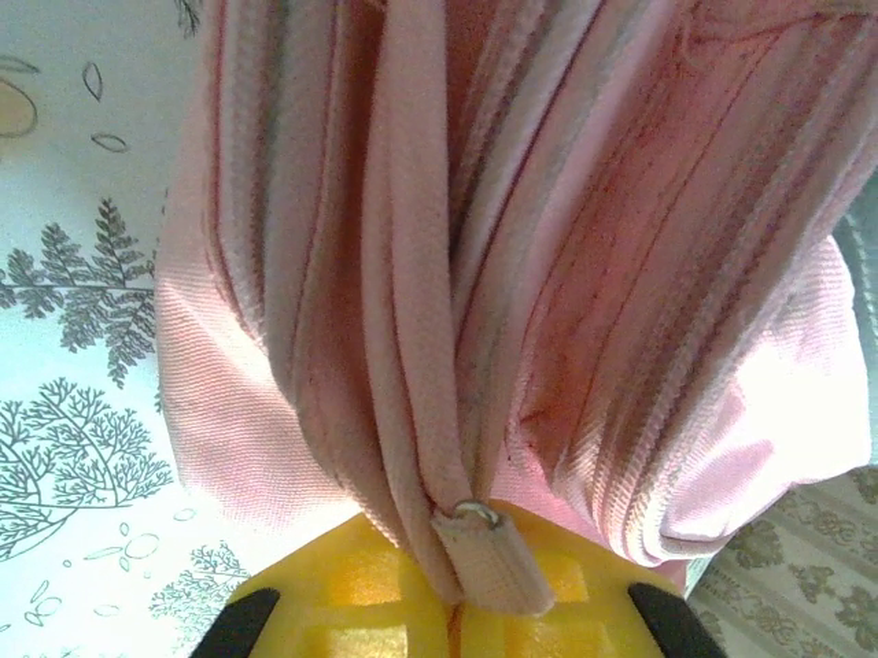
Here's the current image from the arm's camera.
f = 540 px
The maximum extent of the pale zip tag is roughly 1.6 centimeters.
